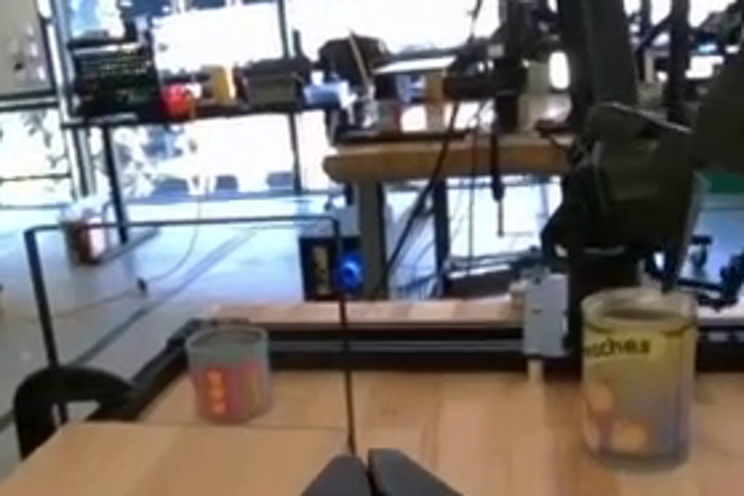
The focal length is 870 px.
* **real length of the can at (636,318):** 4.1 in.
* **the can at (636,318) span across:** 2.5 in.
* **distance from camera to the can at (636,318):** 20.5 in.
